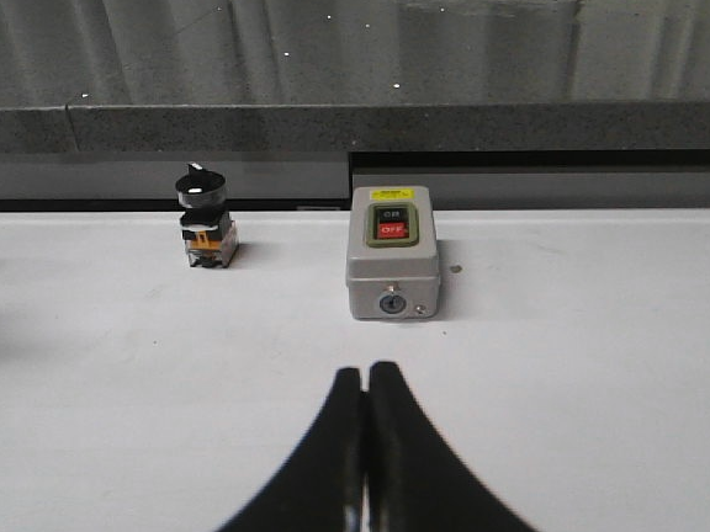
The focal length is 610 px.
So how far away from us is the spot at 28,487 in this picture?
11.8 inches.
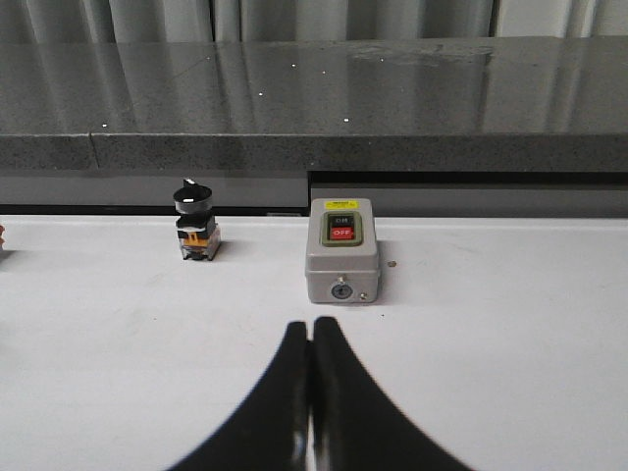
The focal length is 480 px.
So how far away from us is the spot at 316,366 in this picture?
3.5 inches.
